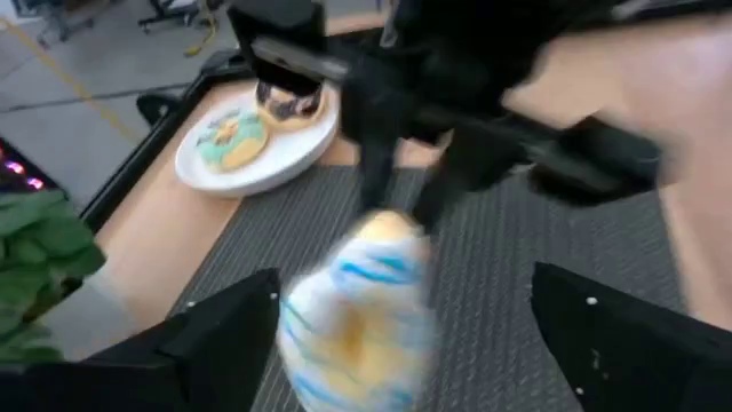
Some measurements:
Query: What distance separates the surface at (x=357, y=116) from the camera?
Result: Close to 15 centimetres.
Query: How far away from the viewer does the surface at (x=350, y=365) sit?
Result: I'd estimate 14 centimetres.
Query: Is the surface at (x=209, y=50) further back in the scene than the surface at (x=384, y=259)?
Result: yep
Query: So how far away from us is the surface at (x=90, y=90) in this picture?
Result: Somewhere near 319 centimetres.
Query: Is it the surface at (x=462, y=81) or the surface at (x=81, y=280) that's farther from the camera?
Result: That would be the surface at (x=81, y=280).
